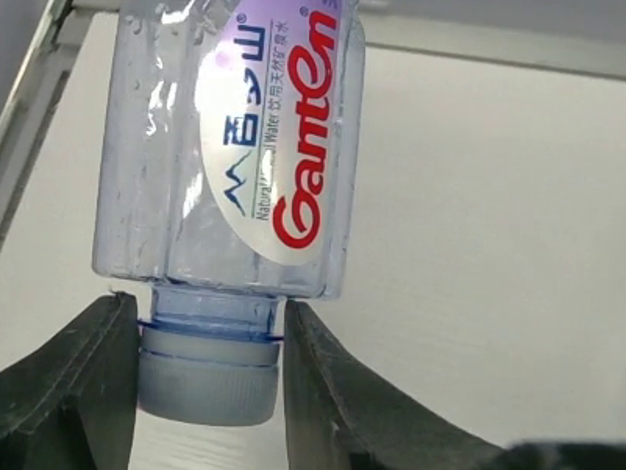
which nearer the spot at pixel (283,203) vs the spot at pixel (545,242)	the spot at pixel (283,203)
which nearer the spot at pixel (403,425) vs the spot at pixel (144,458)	the spot at pixel (403,425)
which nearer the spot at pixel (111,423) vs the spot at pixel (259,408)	the spot at pixel (111,423)
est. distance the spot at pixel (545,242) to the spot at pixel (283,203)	22.7 centimetres
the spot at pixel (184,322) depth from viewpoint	13.1 centimetres
